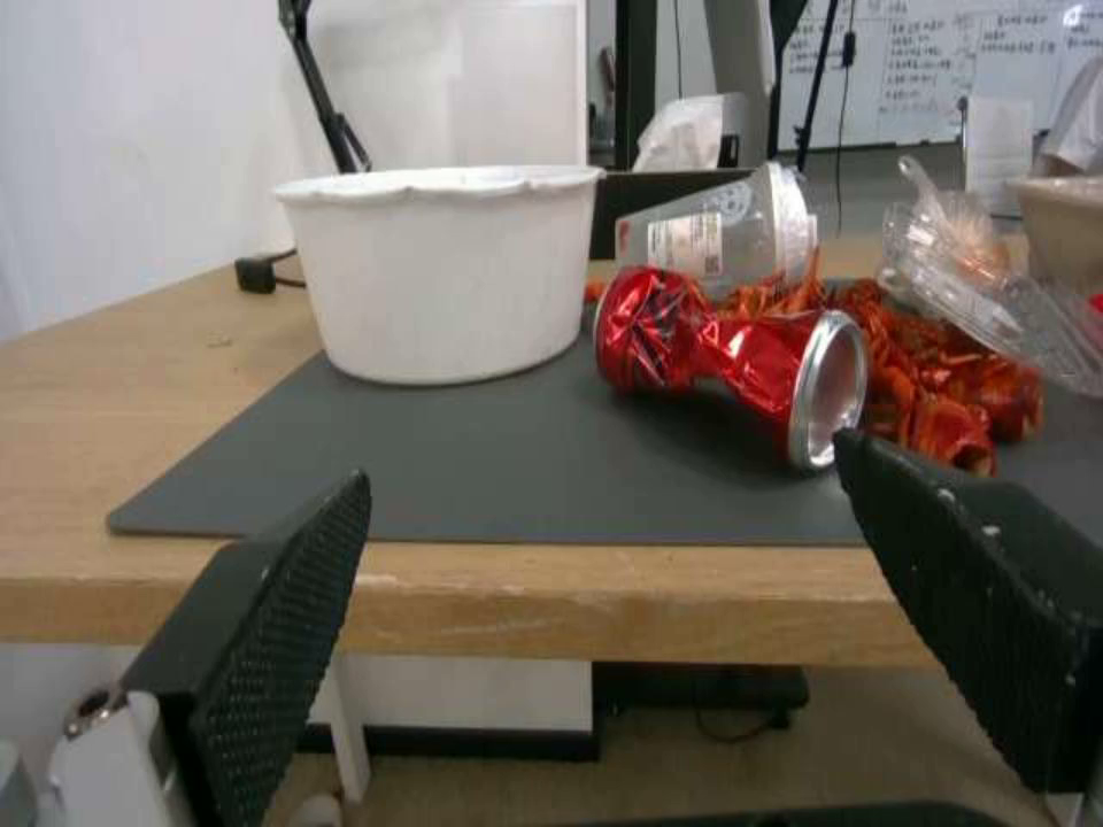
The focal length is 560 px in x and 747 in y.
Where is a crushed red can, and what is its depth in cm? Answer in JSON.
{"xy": [794, 369], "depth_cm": 22.4}
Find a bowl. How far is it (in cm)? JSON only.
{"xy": [446, 273], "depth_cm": 31.3}
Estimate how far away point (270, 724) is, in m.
0.08
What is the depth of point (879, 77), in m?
2.17
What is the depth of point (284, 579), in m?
0.09
